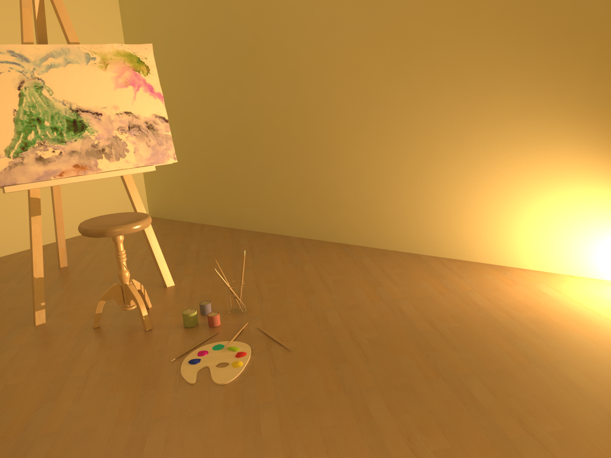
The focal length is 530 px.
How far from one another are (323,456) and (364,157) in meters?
2.33

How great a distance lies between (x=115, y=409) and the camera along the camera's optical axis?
199cm

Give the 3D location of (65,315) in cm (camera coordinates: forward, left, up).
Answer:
(291, 132, -48)

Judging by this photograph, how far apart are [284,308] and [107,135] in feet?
4.59

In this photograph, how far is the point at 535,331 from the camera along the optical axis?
7.80 feet

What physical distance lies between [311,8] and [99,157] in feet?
5.71

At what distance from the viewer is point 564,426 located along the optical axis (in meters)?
1.73

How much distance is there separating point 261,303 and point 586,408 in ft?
5.37

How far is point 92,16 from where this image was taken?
456cm

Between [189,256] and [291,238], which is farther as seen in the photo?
[291,238]

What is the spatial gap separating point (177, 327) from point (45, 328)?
0.72m

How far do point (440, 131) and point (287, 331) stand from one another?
63.0 inches

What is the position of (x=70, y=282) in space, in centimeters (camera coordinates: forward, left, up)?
(344, 153, -35)

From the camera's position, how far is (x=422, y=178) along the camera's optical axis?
3408mm

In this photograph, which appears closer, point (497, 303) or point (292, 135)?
point (497, 303)

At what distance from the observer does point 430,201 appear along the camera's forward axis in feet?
11.2

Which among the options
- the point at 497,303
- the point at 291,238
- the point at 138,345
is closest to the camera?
the point at 138,345

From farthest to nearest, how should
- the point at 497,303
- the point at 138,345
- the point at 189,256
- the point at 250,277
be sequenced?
the point at 189,256, the point at 250,277, the point at 497,303, the point at 138,345

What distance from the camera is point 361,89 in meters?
3.51

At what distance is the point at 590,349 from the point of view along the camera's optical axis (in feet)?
7.20

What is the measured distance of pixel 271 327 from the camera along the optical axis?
2595 mm

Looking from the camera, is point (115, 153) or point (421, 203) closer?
point (115, 153)

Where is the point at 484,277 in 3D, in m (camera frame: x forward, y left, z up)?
(3.06, -1.03, -0.28)
